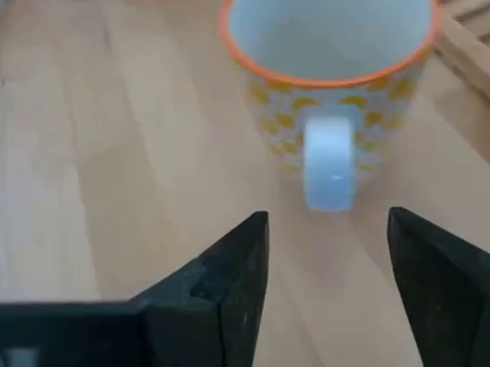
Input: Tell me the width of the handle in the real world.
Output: 0.6 inches
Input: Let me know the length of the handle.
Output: 1.4 inches
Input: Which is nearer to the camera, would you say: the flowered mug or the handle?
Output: The handle
